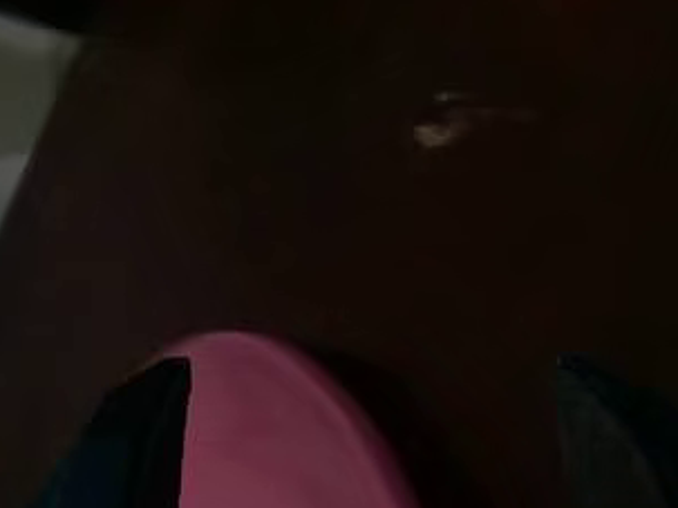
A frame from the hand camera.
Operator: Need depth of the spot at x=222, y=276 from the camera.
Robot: That's 30.4 centimeters.
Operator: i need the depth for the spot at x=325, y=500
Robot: I'd say 20.2 centimeters.
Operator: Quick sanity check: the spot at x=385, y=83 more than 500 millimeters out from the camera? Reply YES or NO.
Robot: NO
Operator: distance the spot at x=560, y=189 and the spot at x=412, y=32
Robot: About 7.2 centimeters.
